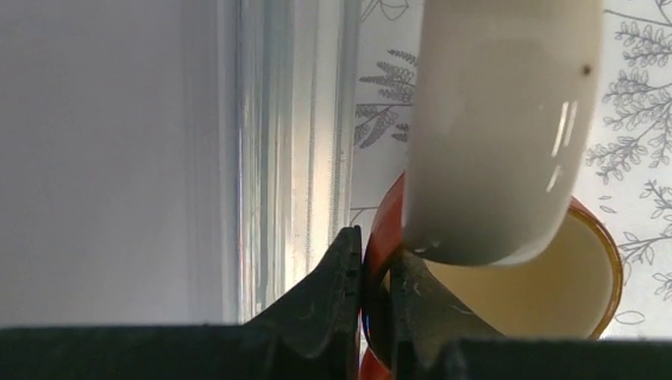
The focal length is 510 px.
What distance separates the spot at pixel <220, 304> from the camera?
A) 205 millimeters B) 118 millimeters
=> A) 205 millimeters
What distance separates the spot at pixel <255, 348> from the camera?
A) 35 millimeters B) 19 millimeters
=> A) 35 millimeters
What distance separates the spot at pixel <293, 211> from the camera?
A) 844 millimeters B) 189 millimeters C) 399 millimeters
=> B) 189 millimeters
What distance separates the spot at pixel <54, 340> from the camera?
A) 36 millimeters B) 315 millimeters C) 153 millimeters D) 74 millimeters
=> A) 36 millimeters
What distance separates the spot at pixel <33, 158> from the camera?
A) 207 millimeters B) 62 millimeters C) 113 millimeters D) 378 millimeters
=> A) 207 millimeters
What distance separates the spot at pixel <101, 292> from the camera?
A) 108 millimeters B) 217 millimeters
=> B) 217 millimeters
